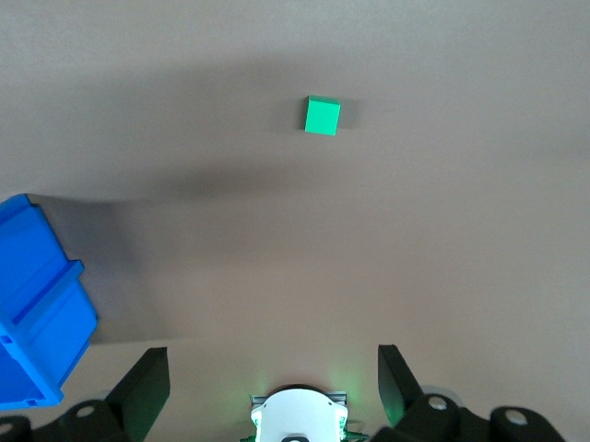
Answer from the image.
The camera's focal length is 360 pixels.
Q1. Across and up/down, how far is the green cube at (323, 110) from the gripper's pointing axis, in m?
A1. Move 0.042 metres right and 0.157 metres up.

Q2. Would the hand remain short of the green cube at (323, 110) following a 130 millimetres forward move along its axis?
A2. yes

